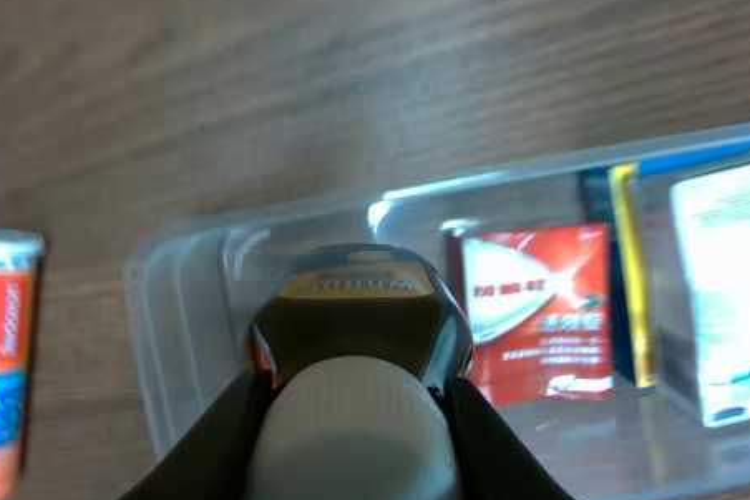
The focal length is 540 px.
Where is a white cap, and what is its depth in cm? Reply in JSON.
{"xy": [355, 447], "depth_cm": 7.0}
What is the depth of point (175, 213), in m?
0.288
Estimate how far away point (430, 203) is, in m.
0.291
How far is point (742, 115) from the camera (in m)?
0.292
